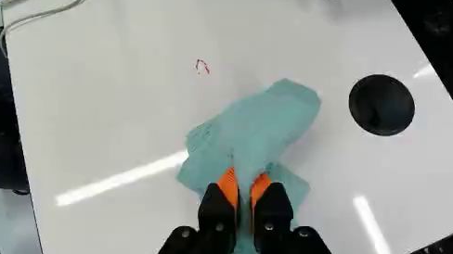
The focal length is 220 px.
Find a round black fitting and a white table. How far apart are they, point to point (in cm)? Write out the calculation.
Round black fitting: at (382, 105), depth ~ 30.8 cm
White table: at (122, 110), depth ~ 31.7 cm
Gap in the image plane ~ 36.8 cm
Depth gap = 31.7 - 30.8 = 0.9 cm
Total distance = sqrt(gap in the image plane**2 + depth gap**2) = sqrt(36.8**2 + 0.9**2) = 36.8 cm
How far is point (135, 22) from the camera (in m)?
0.346
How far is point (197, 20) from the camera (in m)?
0.344
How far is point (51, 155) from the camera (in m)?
0.306
